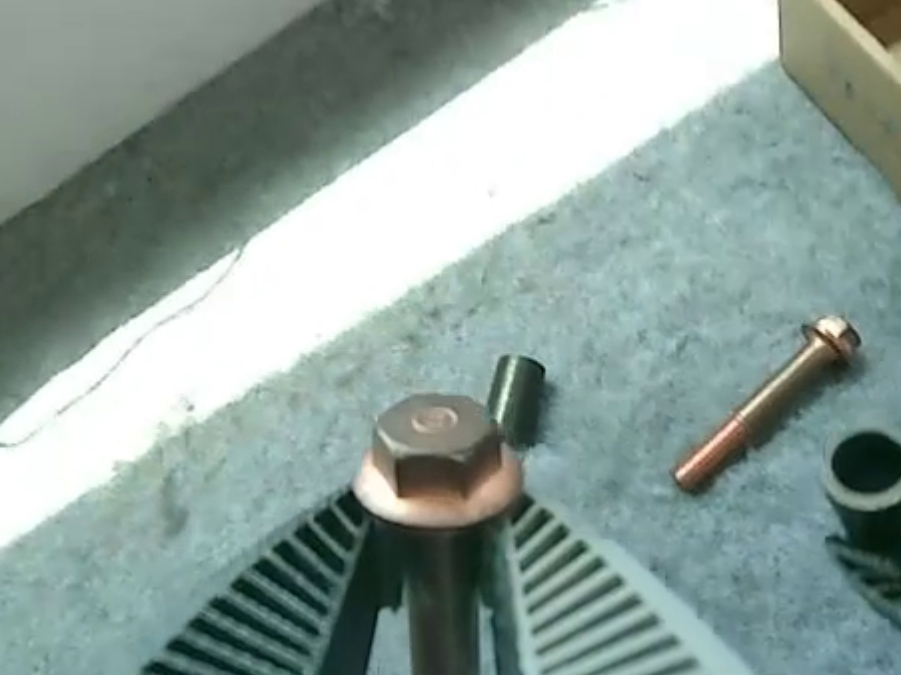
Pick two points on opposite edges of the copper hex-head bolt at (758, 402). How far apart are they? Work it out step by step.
True span: about 7.5 cm
Edges: (674, 478), (848, 323)
Span in pixels = sqrt((848 - 674)^2 + (478 - 323)^2) = 233 px
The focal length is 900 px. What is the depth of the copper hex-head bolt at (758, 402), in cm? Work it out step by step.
Distance from the camera = focal length * true span / span in pixels = 900 * 7.5 / 233 = 29.0 cm
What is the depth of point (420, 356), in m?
0.357
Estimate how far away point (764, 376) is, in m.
0.307
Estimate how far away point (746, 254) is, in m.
0.330
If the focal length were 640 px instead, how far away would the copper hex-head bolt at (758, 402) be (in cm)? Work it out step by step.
Distance from the camera = focal length * true span / span in pixels = 640 * 7.5 / 233 = 20.6 cm
